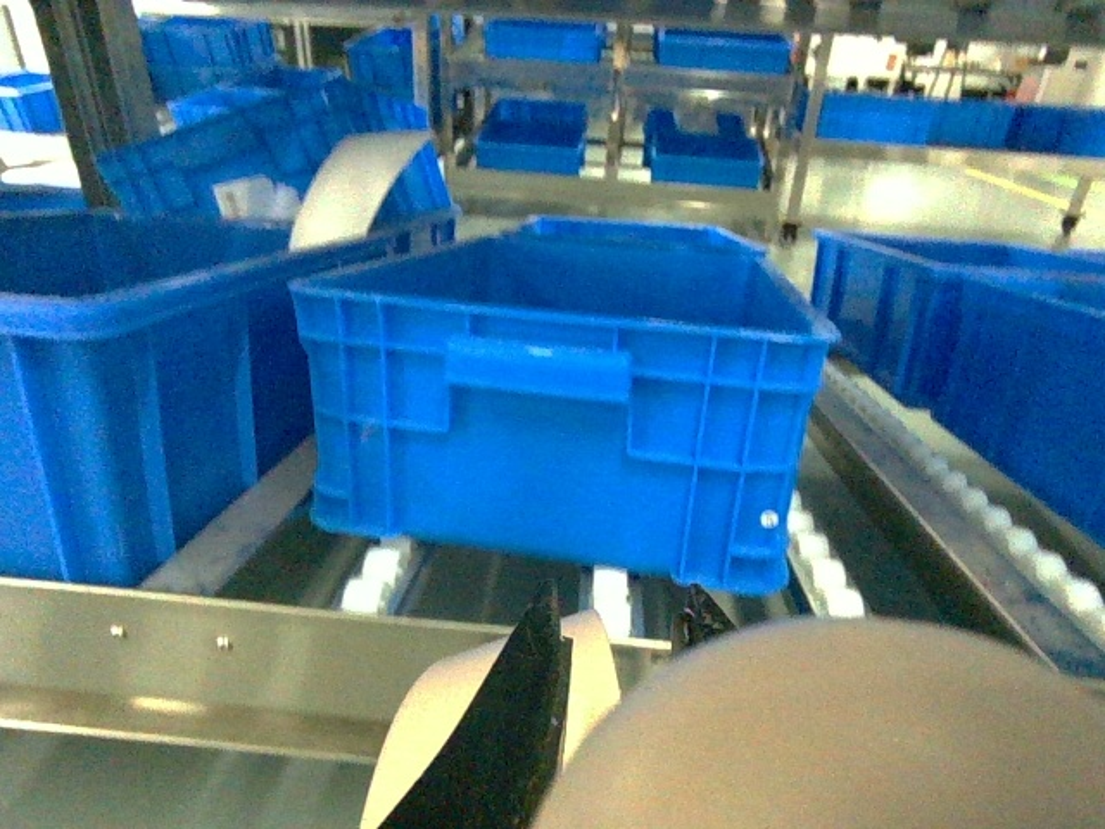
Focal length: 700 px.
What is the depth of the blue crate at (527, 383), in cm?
40.7
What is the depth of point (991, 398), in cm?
68.3
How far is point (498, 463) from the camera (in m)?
0.427
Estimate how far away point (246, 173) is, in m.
0.846
